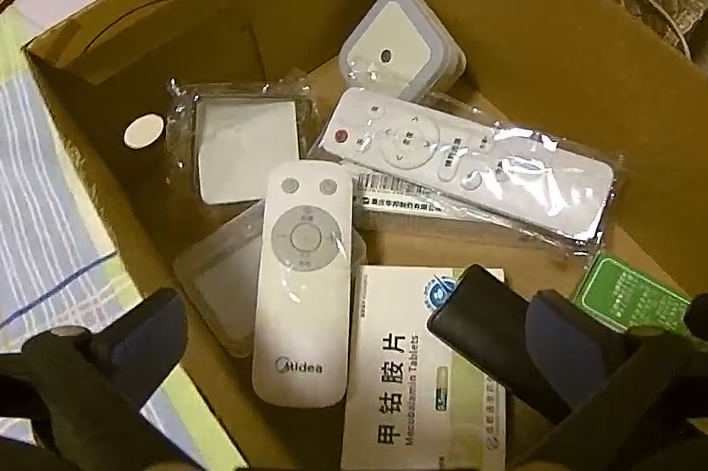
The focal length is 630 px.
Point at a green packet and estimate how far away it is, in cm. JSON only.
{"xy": [632, 296], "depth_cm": 24.6}
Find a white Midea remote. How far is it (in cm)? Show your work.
Pixel: (301, 283)
Opposite edges: (259, 281), (352, 287)
Span in the image = sqrt((352 - 259)^2 + (287 - 281)^2) = 93 px
True span: about 4.2 cm
Distance from the camera = focal length * true span / span in the image = 630 * 4.2 / 93 = 28.5 cm
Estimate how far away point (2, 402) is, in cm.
7.8
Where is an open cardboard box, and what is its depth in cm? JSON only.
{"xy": [543, 13], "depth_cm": 28.3}
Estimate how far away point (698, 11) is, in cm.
68.4
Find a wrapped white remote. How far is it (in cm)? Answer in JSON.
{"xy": [458, 156], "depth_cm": 30.4}
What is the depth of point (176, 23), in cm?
29.4
